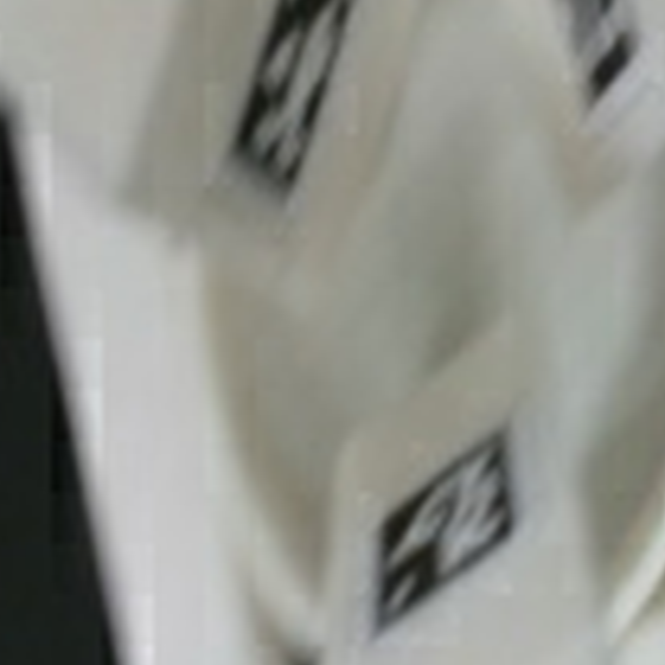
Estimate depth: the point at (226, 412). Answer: About 189 mm.
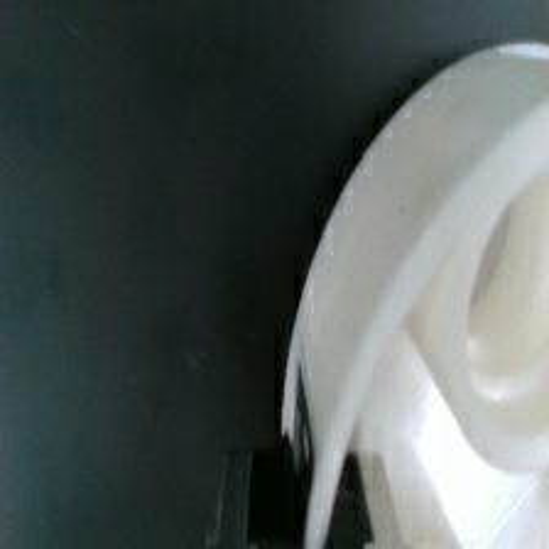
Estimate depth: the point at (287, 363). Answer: About 100 mm.
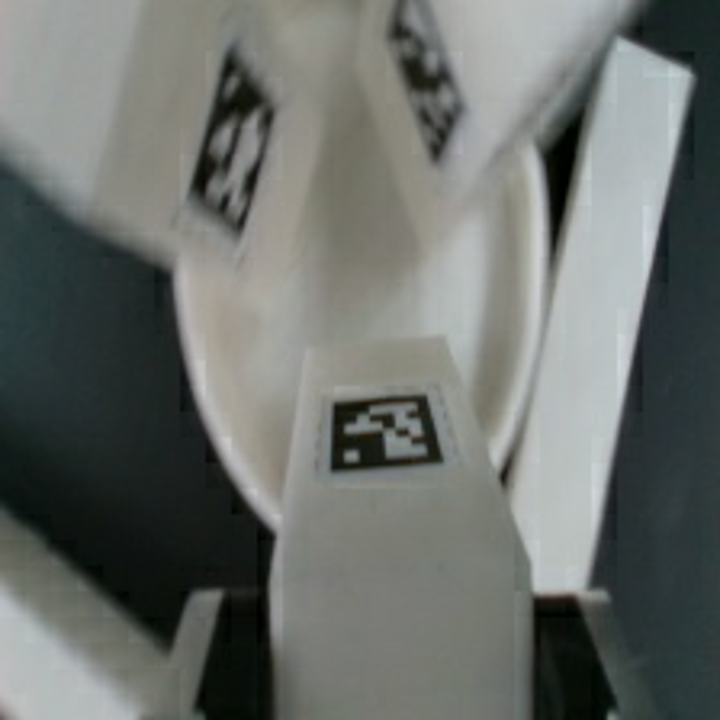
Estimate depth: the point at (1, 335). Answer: About 199 mm.
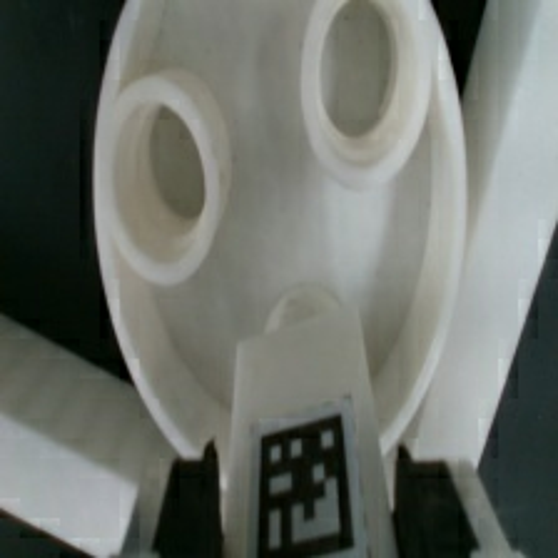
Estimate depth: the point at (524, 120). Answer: About 106 mm.
